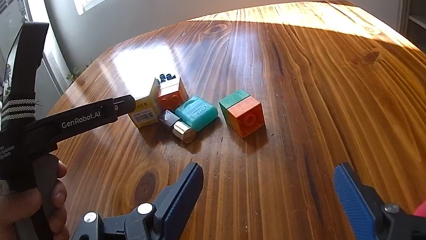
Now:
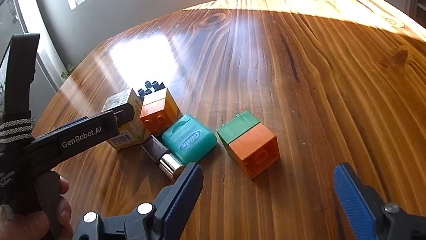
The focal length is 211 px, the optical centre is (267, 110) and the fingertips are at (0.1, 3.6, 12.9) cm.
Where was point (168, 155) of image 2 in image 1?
[179, 122]
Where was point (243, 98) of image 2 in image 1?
[239, 86]
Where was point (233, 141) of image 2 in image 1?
[230, 106]
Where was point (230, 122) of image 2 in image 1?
[229, 96]
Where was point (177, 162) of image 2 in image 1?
[187, 126]
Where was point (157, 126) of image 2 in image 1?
[171, 105]
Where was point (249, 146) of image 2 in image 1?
[241, 109]
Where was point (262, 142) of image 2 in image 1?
[251, 106]
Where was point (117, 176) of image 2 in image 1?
[132, 147]
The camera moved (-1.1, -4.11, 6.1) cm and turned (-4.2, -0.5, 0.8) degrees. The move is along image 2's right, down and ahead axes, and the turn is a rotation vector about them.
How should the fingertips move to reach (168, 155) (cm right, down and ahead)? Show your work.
Match in image 1: (179, 122)
Lens distortion: too large to triangulate
Depth by eye ≈ 16.7 cm
Right of the camera ≈ -8.7 cm
Down from the camera ≈ 4.0 cm
Offset = (right, down, depth) − fingertips = (-8.7, 4.0, 16.7) − (0.1, 3.6, 12.9) = (-8.8, 0.4, 3.8) cm
Between the fingers? no
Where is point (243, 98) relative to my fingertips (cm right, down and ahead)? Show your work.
Match in image 1: (239, 86)
Lens distortion: small
Corrected for the turn = (239, 86) rotated by (4.2, 0.5, -0.8) degrees = (240, 71)
Disparity in y = 71 − 98 = -27 px
Pixels from centre = 71 − 110 = -39 px
Depth = (focal length × move down − pixels from centre × move ahead) / disparity = (211 × (-4.11) − (-39) × 6.1) / (-27) = (-867.21 − (-237.9)) / (-27) = -629.31 / (-27) = 23.3 cm
Right of the camera = (x − centre x) × depth / focal length = (243 − 267) × 23.3 / 211 = -2.7 cm
Down from the camera = (y − centre y) × depth / focal length = (98 − 110) × 23.3 / 211 = -1.3 cm
Offset = (right, down, depth) − fingertips = (-2.7, -1.3, 23.3) − (0.1, 3.6, 12.9) = (-2.8, -4.9, 10.4) cm
Between the fingers? no
